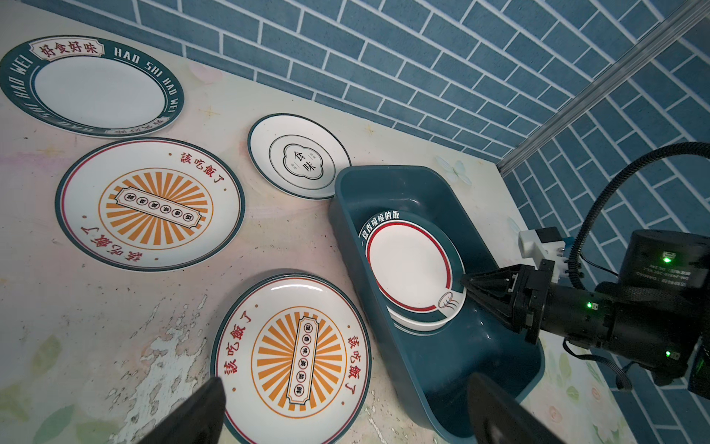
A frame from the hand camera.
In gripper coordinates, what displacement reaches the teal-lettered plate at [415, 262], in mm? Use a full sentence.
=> The hand-frame displacement from the fingertips to the teal-lettered plate at [415, 262] is 112 mm right, 112 mm down and 269 mm forward.
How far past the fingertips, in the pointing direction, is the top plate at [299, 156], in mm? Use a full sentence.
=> Projected onto the approach axis, the distance from the fingertips to the top plate at [299, 156] comes to 396 mm.
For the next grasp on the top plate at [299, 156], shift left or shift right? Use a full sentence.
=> The top plate at [299, 156] is positioned to the gripper's left.
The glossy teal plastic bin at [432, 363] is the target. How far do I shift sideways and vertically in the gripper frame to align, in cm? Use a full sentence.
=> In gripper coordinates, pointing the fingers straight at the glossy teal plastic bin at [432, 363] calls for a shift of 13 cm right and 22 cm down.
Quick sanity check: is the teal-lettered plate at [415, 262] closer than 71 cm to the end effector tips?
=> Yes.
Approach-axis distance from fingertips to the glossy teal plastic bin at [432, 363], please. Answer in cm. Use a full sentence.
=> The along-axis distance from the fingertips to the glossy teal plastic bin at [432, 363] works out to 19 cm.
